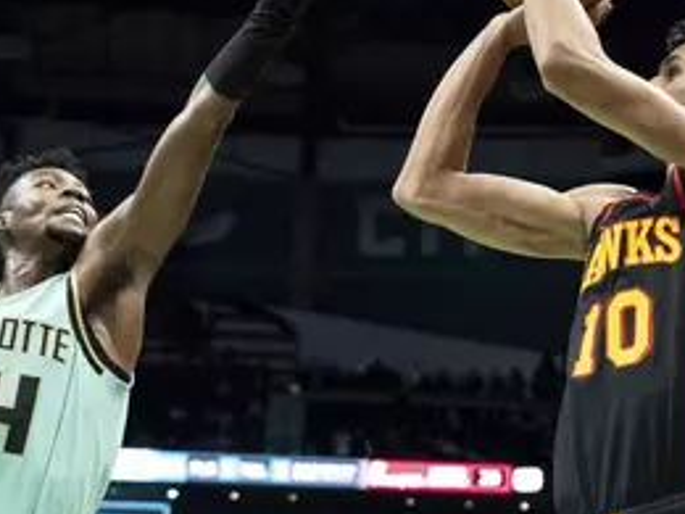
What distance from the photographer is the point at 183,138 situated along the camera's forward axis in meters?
4.87

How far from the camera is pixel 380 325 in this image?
1419 inches

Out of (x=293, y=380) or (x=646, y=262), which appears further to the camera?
(x=293, y=380)

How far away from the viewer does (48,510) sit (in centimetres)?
472

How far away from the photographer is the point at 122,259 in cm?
496

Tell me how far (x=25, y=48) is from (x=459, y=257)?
30.1 feet

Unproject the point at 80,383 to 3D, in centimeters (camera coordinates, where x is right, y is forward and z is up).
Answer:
(-68, 485, -33)

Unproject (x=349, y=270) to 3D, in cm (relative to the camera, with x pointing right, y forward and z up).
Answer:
(13, 3636, -26)

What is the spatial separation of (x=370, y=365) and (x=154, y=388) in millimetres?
4400

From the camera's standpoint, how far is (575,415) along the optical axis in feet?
12.4

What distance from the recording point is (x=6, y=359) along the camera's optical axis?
4.82m

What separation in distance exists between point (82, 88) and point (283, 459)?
9.12 m

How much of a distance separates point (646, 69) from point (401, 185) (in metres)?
29.3

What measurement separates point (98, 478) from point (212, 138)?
94 cm

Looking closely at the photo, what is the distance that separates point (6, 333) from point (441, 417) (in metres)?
28.2

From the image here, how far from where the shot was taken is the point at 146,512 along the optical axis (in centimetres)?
3084

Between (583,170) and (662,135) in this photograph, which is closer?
(662,135)

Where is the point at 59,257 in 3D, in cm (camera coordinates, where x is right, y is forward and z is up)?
(-78, 518, 0)

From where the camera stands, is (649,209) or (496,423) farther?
(496,423)

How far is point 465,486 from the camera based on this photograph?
30424 millimetres

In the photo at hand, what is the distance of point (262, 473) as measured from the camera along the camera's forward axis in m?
30.2
